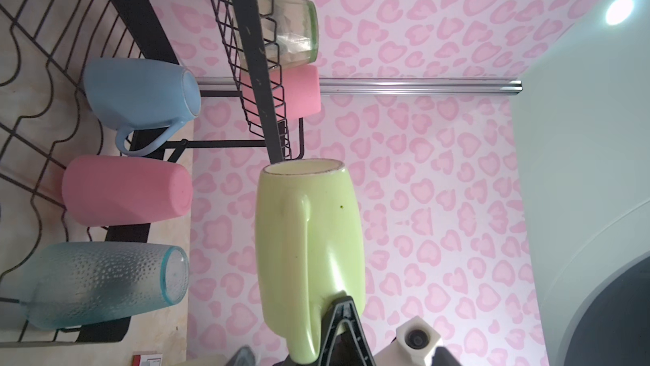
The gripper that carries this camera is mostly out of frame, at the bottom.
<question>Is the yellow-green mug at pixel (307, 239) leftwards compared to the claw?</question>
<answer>yes</answer>
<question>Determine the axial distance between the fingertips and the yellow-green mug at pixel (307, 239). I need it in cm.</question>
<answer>7.0 centimetres</answer>
